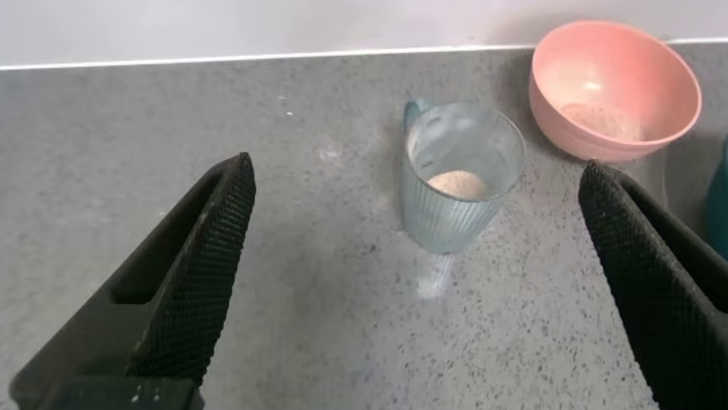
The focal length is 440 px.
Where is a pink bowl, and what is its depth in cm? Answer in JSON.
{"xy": [614, 87], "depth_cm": 43.8}
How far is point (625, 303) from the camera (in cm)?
9.8
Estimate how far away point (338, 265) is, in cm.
36.9
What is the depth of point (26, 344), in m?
0.331
